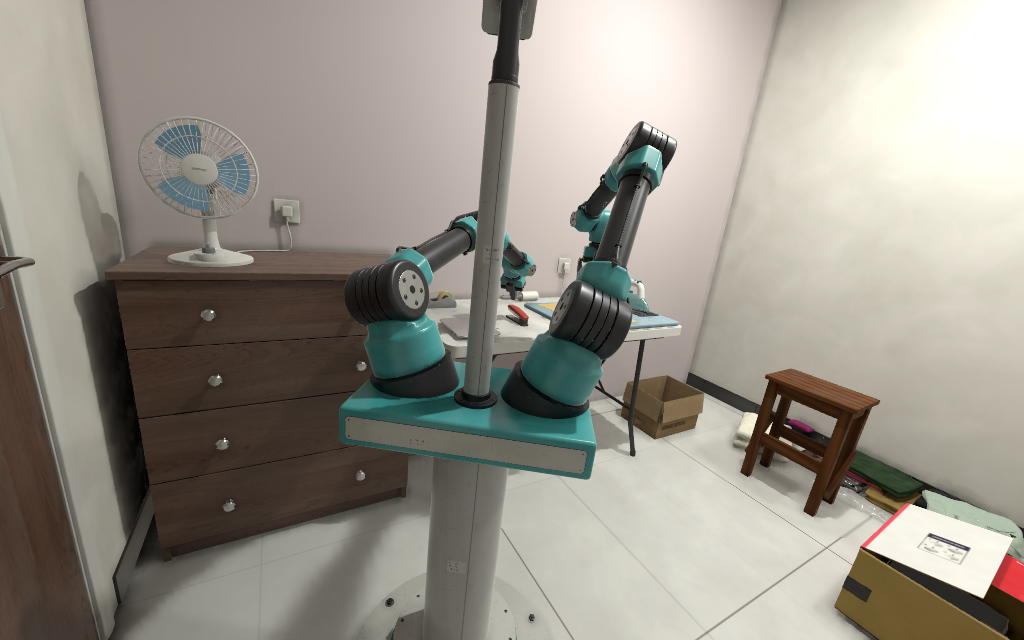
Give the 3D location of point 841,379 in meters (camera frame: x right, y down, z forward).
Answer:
(1.904, 0.344, 2.298)

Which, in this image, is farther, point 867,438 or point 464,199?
point 867,438

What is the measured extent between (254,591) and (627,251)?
1468mm

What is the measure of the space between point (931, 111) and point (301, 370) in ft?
9.964

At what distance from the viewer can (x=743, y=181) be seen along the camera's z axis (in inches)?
107.34

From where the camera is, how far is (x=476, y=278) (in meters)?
0.731

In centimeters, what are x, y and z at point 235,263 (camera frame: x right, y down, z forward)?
(-82.0, -16.8, 118.0)

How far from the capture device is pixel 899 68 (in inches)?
79.75

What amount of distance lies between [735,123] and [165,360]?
3.161 m

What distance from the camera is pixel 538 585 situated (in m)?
1.339

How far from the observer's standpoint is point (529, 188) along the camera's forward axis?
6.543 feet

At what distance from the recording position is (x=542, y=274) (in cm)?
218.8

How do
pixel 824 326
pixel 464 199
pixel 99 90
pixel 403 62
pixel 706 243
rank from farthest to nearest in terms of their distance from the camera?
pixel 706 243 → pixel 824 326 → pixel 464 199 → pixel 403 62 → pixel 99 90

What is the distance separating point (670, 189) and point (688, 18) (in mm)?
886

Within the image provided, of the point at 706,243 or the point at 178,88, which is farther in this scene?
the point at 706,243

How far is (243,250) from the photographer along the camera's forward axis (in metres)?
1.453

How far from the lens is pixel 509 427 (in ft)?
2.385

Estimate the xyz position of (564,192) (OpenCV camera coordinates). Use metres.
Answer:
(0.278, -0.674, 2.102)

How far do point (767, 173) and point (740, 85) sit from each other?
0.577 m

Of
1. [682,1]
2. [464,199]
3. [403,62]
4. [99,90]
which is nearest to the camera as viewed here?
[99,90]

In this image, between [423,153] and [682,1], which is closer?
[423,153]

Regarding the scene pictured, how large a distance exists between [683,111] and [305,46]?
199.4cm

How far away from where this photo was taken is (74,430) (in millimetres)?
958
